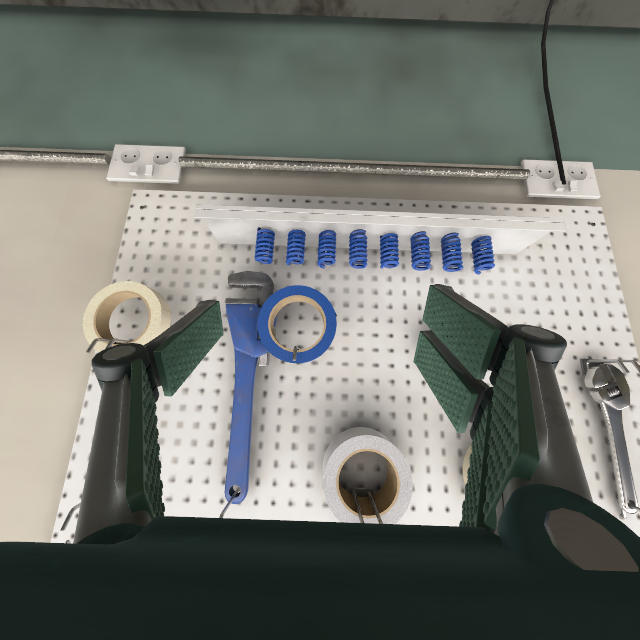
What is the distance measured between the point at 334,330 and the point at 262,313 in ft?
0.346

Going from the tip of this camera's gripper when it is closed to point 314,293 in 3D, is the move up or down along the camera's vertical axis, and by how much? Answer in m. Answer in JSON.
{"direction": "up", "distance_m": 0.043}

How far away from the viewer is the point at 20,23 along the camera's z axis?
632 millimetres

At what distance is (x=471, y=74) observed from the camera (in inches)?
23.89

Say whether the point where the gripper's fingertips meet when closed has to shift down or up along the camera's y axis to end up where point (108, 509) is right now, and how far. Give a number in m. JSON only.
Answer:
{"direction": "down", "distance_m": 0.041}

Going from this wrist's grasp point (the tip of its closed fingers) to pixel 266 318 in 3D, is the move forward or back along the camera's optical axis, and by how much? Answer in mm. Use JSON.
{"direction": "forward", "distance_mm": 195}

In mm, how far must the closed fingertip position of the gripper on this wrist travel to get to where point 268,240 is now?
278

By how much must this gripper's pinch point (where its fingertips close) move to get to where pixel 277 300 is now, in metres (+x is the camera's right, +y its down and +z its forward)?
(-0.062, -0.033, 0.200)

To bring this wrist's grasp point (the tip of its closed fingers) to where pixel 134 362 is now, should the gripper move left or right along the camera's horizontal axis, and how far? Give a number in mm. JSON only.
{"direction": "left", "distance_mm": 78}

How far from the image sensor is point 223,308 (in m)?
0.447

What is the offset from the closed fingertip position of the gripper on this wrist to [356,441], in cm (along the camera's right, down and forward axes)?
(4.7, 15.5, 16.8)

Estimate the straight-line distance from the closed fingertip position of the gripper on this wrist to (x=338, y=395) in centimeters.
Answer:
26.8

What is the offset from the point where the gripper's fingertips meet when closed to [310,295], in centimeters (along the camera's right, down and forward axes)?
(-1.5, -4.0, 20.1)

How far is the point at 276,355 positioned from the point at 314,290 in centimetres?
10.7

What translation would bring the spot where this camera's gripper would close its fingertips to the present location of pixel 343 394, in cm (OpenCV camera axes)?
(3.7, 11.4, 24.1)

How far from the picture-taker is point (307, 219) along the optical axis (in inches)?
14.86

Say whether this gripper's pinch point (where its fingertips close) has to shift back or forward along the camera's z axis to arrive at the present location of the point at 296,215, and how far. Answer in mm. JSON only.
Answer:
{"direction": "forward", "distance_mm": 203}

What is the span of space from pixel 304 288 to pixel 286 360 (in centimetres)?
10.6

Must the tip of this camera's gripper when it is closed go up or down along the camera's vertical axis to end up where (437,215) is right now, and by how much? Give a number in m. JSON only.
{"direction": "up", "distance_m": 0.158}

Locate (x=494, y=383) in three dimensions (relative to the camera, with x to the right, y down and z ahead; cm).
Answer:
(7.8, 2.8, 11.7)
